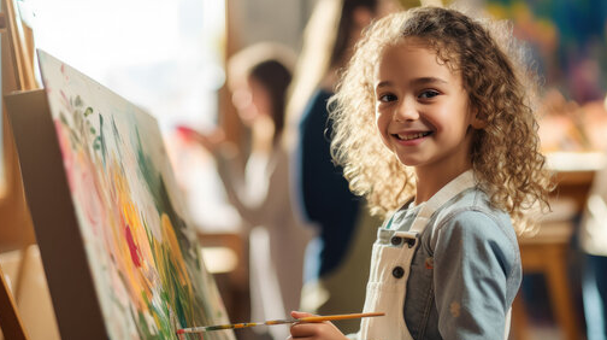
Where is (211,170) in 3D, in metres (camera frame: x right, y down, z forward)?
(-0.52, 0.00, 3.79)

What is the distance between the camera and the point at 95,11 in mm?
3427

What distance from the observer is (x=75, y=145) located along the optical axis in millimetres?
585

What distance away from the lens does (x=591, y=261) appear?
79.7 inches

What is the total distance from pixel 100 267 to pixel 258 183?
6.07 ft

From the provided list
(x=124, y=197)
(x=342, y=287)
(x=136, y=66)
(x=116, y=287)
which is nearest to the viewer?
(x=116, y=287)

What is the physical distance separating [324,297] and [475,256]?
2.58ft

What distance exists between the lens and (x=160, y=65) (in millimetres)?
3673

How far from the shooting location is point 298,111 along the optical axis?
1838 mm

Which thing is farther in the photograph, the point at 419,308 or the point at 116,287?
the point at 419,308

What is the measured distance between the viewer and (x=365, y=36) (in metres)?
0.94

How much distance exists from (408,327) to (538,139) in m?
0.30

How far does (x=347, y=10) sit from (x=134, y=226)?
3.64 feet

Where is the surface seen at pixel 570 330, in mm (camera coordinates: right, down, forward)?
(979, 590, 2430)

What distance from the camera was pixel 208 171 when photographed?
3.80 metres

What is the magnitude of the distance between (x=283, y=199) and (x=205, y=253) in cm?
177

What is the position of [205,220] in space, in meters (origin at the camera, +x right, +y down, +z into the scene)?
(-0.56, 0.29, 3.80)

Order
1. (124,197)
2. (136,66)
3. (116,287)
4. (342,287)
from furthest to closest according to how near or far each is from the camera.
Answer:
(136,66) > (342,287) > (124,197) > (116,287)

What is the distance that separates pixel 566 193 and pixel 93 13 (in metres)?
2.44

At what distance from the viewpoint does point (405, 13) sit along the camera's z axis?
31.9 inches

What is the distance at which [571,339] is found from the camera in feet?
7.96

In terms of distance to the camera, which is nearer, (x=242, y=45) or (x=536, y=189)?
(x=536, y=189)

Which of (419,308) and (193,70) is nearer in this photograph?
(419,308)
